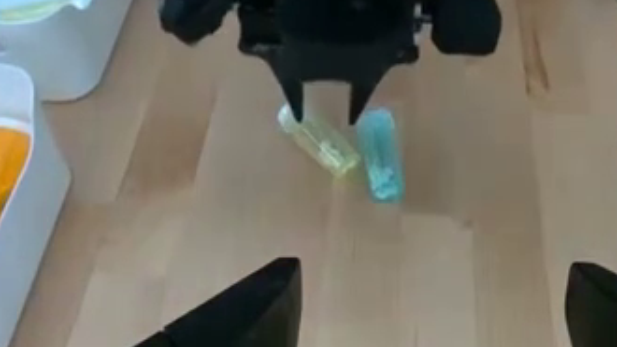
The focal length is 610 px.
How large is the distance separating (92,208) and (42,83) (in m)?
0.10

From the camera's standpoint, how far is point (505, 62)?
47.3cm

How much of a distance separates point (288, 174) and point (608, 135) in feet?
0.78

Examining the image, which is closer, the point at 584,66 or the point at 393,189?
the point at 393,189

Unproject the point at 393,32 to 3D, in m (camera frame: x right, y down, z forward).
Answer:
(0.039, -0.064, 0.274)

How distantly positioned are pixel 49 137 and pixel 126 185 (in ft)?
0.19

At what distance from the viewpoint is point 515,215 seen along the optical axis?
0.39 m

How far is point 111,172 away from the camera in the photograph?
16.80 inches

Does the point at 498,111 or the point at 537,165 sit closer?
the point at 537,165

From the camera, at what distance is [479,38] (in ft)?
1.09

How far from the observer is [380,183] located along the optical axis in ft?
1.30

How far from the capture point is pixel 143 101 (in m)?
0.46

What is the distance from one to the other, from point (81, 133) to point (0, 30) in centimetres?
8.3

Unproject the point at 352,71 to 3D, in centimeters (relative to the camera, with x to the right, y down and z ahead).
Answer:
(2.2, -4.8, 28.9)

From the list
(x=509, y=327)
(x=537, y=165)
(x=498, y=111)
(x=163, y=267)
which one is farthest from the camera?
(x=498, y=111)

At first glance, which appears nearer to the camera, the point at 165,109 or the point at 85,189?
the point at 85,189

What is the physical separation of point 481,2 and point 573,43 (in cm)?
19.0

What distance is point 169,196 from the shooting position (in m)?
0.41

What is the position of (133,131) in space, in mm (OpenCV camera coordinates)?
(-121, -29, 446)

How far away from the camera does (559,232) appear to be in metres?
0.38

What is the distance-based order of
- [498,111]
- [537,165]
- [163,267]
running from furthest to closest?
[498,111] > [537,165] > [163,267]

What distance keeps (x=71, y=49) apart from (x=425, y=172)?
252 mm

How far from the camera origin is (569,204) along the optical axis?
396 millimetres
